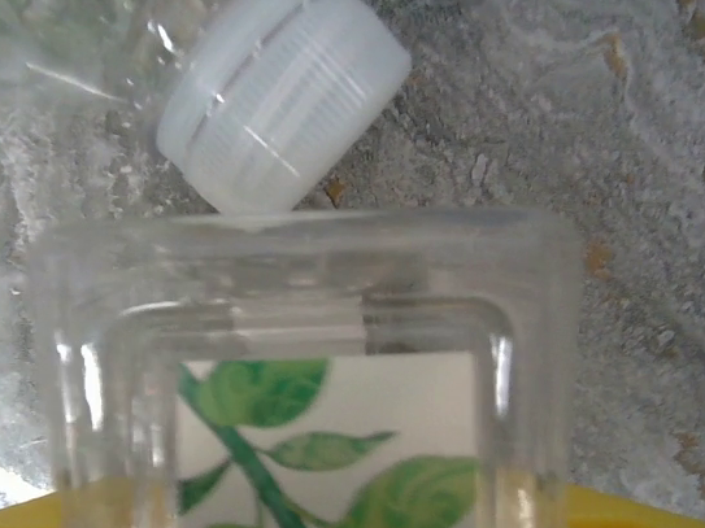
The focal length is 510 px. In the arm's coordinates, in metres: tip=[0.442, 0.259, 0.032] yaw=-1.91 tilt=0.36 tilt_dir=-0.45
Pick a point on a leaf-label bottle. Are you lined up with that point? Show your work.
Leaf-label bottle: at (326, 468)
Going straight down, the gripper lands at: (304, 466)
Gap right in the image ≈ -0.001 m
Gap up in the image ≈ 0.023 m
Image right, in the arm's axes = (cos(yaw), sin(yaw)) = (cos(-1.91), sin(-1.91)) = (-0.333, -0.943)
Image up, in the arm's axes = (-sin(yaw), cos(yaw)) = (0.943, -0.333)
Move = gap right · image right + gap up · image up = -0.001 · (-0.333, -0.943) + 0.023 · (0.943, -0.333) = (0.022, -0.007) m
Goal = tip + move = (0.442, 0.259) + (0.022, -0.007) = (0.464, 0.252) m
Length of the move = √(0.022² + (-0.007)²) = 0.023 m
Lined up (within 0.02 m)? 0.023 ≥ 0.02, so no
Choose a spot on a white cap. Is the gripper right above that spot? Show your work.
White cap: at (282, 94)
Going straight down, the gripper lands at: (304, 466)
Gap right in the image ≈ -0.003 m
Gap up in the image ≈ 0.060 m
Image right, in the arm's axes = (cos(yaw), sin(yaw)) = (cos(-1.91), sin(-1.91)) = (-0.333, -0.943)
Image up, in the arm's axes = (-sin(yaw), cos(yaw)) = (0.943, -0.333)
Move = gap right · image right + gap up · image up = -0.003 · (-0.333, -0.943) + 0.060 · (0.943, -0.333) = (0.058, -0.017) m
Goal = tip + move = (0.442, 0.259) + (0.058, -0.017) = (0.500, 0.242) m
Length of the move = √(0.058² + (-0.017)²) = 0.060 m
Lined up (within 0.02 m)? 0.060 ≥ 0.02, so no
